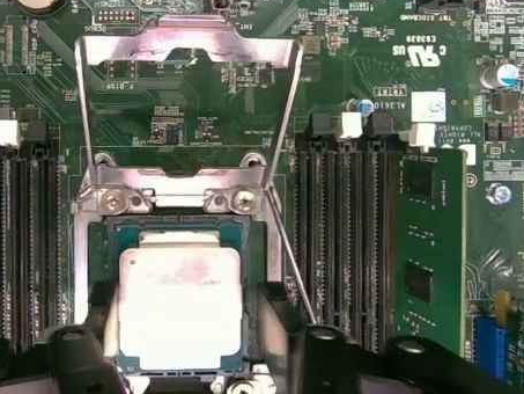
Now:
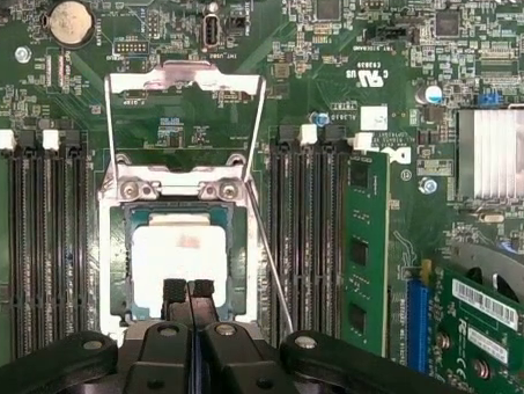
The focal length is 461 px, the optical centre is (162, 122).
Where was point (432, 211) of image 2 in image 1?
[504, 227]
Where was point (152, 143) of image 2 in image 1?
[143, 139]
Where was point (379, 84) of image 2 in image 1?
[435, 63]
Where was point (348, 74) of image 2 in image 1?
[395, 51]
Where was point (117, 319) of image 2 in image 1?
hidden
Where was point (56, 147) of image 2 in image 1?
[14, 143]
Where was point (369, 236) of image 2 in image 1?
[434, 262]
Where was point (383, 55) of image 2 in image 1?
[439, 26]
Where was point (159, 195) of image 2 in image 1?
[152, 206]
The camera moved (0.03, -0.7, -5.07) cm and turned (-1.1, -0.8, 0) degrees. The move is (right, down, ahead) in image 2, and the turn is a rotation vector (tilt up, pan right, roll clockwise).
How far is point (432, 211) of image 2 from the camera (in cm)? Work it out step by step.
Match in image 1: (504, 227)
Lens distortion: too large to triangulate
Depth by eye ~ 22.0 cm
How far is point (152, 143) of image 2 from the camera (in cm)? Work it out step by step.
Match in image 1: (143, 139)
Lens distortion: small
Corrected for the turn = (143, 139) rotated by (1.1, 0.8, 0) degrees = (149, 130)
Disparity in y = 130 - 143 = -13 px
Pixels from centre = 130 - 122 = 8 px
Depth = (focal length * move down - pixels from centre * move ahead) / disparity = (461 * (-0.7) - 8 * (-5.07)) / (-13) = (-322.7 - (-40.56)) / (-13) = -282.14 / (-13) = 21.7 cm
